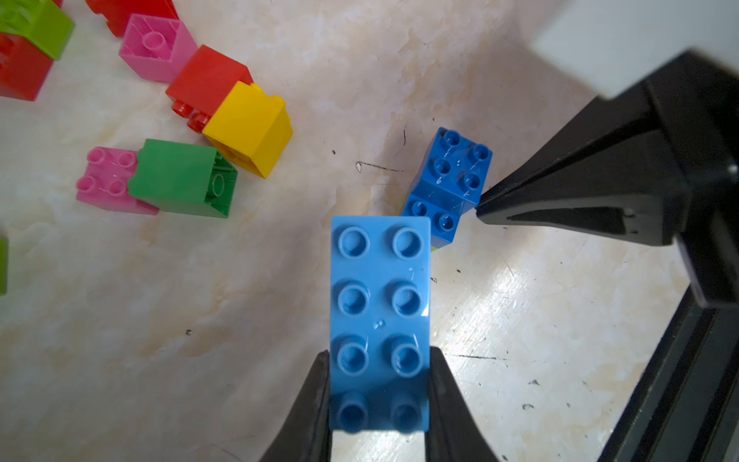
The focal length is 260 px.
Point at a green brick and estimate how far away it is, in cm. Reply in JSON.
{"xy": [183, 178], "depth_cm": 14.2}
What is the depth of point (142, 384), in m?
0.144
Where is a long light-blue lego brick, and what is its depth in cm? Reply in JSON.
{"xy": [381, 249], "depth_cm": 8.1}
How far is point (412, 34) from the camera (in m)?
0.222
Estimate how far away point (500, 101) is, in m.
0.217
